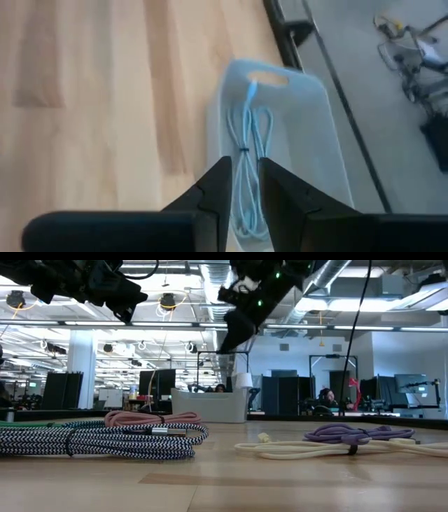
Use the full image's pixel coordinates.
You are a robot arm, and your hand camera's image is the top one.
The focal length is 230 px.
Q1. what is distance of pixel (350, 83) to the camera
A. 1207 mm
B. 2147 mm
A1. B

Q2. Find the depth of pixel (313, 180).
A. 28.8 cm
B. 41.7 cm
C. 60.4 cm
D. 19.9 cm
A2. A

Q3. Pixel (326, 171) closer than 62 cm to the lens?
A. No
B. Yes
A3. B

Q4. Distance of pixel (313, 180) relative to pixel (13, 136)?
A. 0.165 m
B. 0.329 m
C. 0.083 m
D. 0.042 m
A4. B

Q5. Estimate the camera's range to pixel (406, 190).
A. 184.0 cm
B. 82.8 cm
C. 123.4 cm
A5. A

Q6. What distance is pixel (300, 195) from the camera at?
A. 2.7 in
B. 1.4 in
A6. A

